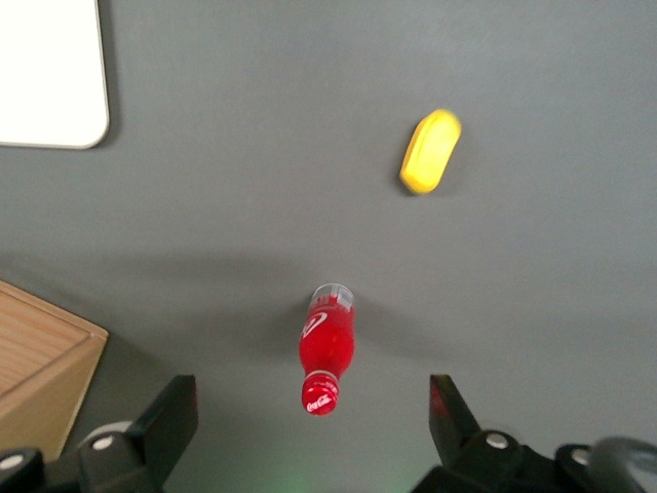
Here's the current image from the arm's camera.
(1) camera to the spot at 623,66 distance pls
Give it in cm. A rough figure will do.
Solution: 40
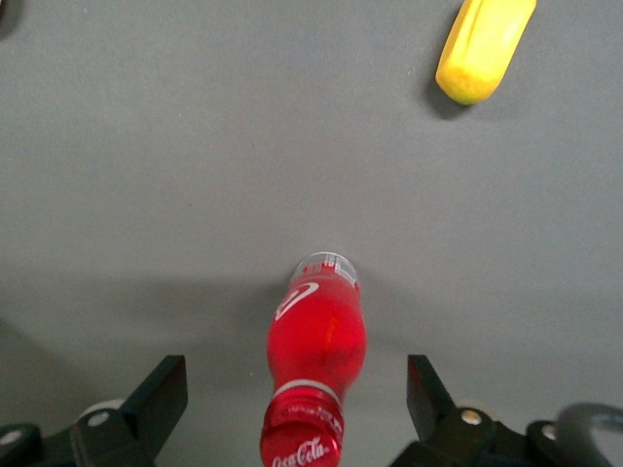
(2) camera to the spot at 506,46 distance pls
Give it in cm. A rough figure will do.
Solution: 23
